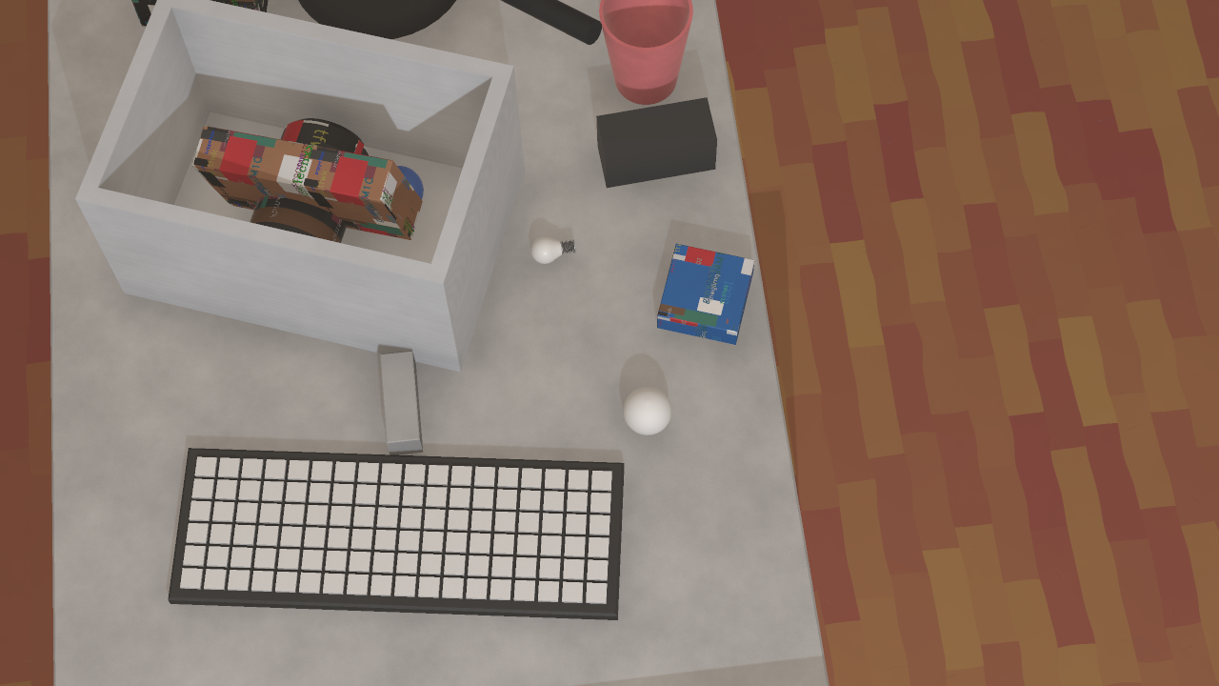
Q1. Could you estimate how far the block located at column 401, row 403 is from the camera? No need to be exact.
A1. roughly 1.7 m

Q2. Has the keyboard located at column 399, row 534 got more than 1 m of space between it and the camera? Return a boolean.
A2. true

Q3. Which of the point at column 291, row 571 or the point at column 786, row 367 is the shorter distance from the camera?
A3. the point at column 291, row 571

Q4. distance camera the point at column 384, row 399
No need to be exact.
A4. roughly 1.7 m

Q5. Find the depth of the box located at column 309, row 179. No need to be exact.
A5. roughly 1.7 m

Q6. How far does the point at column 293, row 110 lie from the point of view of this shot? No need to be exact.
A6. roughly 1.8 m

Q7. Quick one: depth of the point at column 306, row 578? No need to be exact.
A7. roughly 1.7 m

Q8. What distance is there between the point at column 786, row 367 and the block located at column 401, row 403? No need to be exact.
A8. roughly 0.9 m

